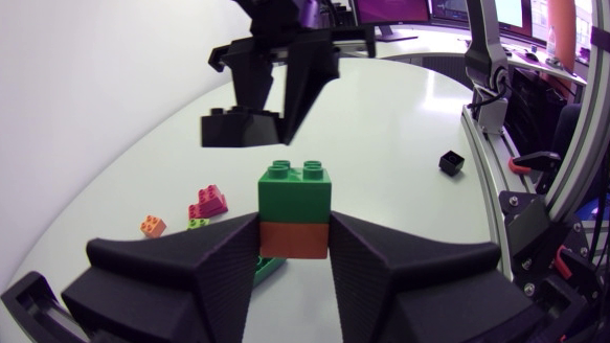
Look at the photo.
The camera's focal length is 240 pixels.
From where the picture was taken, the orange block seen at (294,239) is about 10.6 centimetres away.
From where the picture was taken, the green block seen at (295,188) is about 10.1 centimetres away.
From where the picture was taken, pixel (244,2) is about 15.2 centimetres away.
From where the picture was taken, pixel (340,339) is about 18.5 centimetres away.
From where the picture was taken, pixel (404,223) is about 27.8 centimetres away.
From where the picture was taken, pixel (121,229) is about 32.7 centimetres away.
